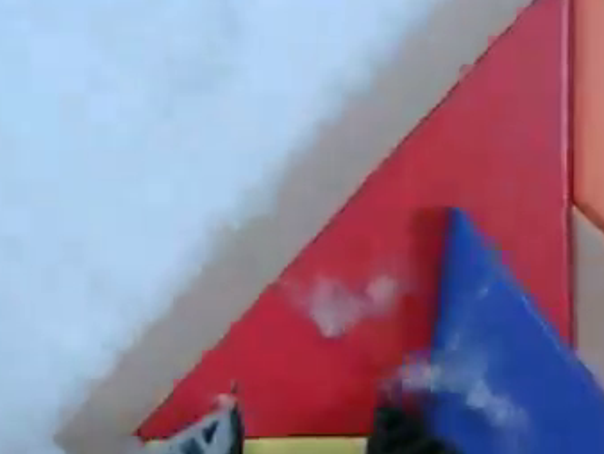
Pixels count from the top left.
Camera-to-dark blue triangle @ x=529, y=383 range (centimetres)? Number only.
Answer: 11.6
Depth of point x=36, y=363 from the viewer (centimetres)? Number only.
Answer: 12.4
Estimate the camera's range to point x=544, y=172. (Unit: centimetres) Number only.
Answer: 11.5
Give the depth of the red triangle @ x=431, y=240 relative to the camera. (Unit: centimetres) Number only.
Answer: 11.7
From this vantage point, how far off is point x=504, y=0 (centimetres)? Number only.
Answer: 11.4
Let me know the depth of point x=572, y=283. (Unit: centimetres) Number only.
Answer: 11.7
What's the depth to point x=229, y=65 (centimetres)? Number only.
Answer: 11.7
